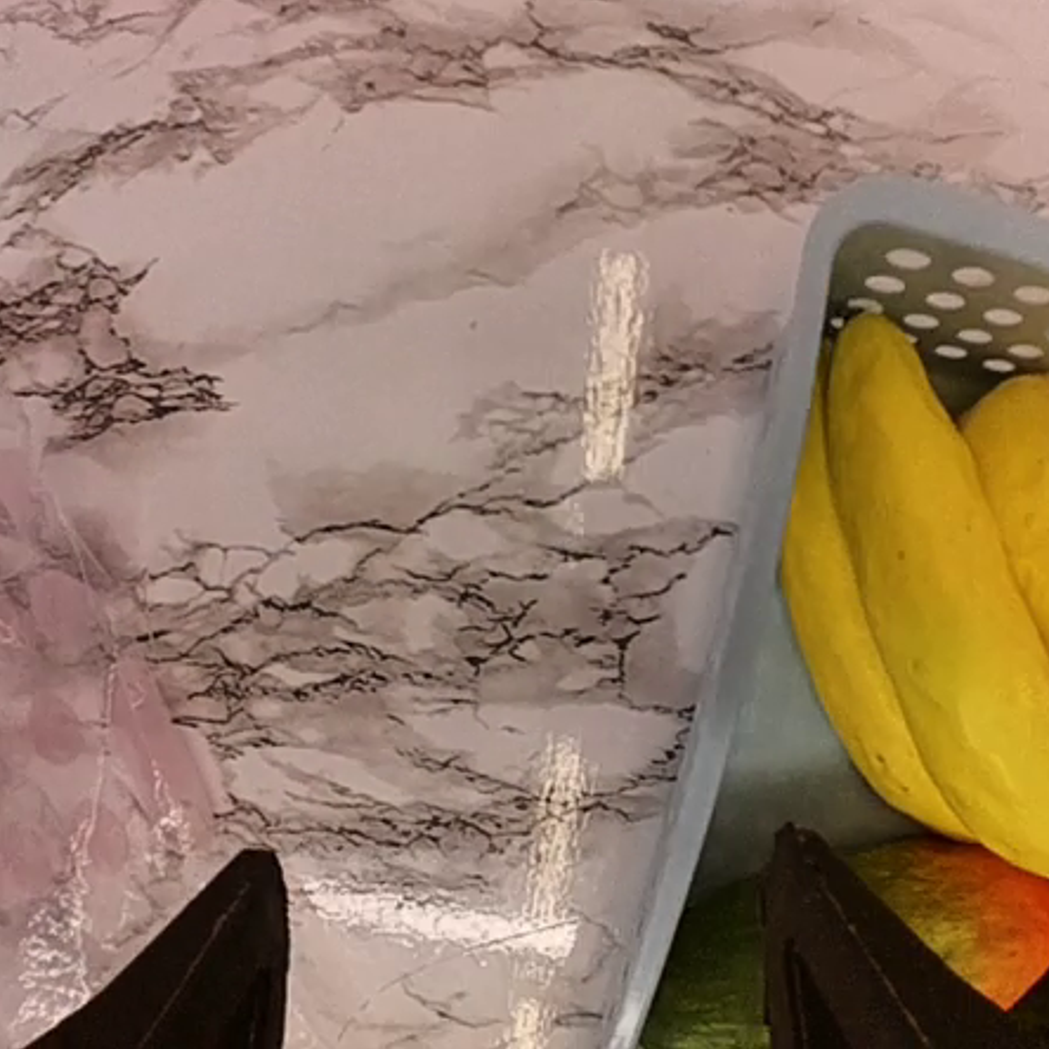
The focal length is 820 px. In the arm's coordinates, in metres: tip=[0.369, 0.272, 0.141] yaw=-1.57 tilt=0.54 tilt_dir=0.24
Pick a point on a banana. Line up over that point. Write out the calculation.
Banana: pixel (1038, 797)
Spot straight below the gripper: (575, 695)
Offset right in the image: about 0.103 m
Offset up in the image: about -0.013 m
Image right, in the arm's axes = (cos(yaw), sin(yaw)) = (cos(-1.57), sin(-1.57)) = (0.001, -1.000)
Image up, in the arm's axes = (-sin(yaw), cos(yaw)) = (1.000, 0.001)
Move = offset right * image right + offset up * image up = 0.103 * (0.001, -1.000) + (-0.013) * (1.000, 0.001) = (-0.013, -0.103) m
Goal = tip + move = (0.369, 0.272) + (-0.013, -0.103) = (0.356, 0.169) m
Length of the move = sqrt((-0.013)^2 + (-0.103)^2) = 0.104 m
Lined up already (within 0.02 m)? 0.104 >= 0.02, so no
